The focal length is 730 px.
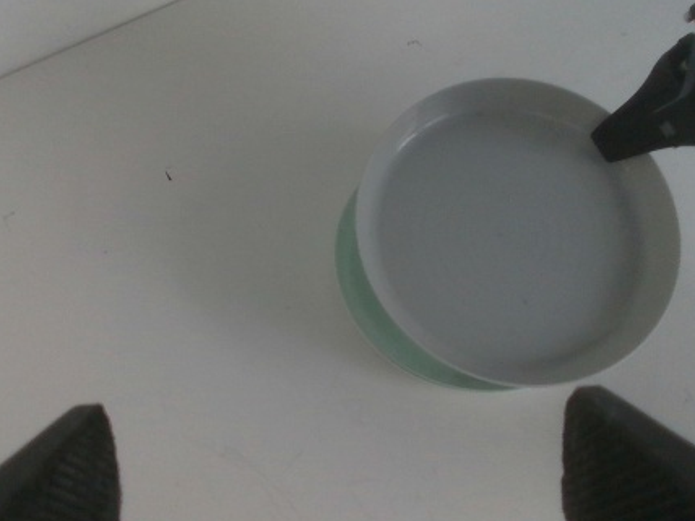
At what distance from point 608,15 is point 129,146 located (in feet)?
1.354

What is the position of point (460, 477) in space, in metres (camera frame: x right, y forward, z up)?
(0.069, 0.448, -0.132)

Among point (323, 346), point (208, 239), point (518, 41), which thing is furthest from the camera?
point (518, 41)

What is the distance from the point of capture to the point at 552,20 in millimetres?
630

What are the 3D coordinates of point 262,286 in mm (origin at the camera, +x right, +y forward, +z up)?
(-59, 502, -18)

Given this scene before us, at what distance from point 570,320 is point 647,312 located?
0.040 meters

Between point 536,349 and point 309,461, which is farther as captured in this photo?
point 309,461

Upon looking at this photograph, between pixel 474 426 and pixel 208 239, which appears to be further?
pixel 208 239

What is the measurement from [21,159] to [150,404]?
0.717 feet

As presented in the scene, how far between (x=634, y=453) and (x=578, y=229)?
0.358m

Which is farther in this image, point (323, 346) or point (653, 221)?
point (323, 346)

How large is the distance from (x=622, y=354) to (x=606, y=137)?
0.129 m

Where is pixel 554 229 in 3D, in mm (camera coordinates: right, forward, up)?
(121, 436, 18)

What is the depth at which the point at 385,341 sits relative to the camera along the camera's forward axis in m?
0.465

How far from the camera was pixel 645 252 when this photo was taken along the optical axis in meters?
0.429

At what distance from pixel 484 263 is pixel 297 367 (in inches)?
5.47

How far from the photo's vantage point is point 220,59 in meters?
0.595

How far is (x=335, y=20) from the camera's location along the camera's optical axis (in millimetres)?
621

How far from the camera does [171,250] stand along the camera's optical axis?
512 millimetres

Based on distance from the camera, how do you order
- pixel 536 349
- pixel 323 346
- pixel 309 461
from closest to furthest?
pixel 536 349 < pixel 309 461 < pixel 323 346

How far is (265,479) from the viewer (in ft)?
1.452

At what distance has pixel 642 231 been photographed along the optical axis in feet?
1.418

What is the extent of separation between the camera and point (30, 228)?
1.695ft
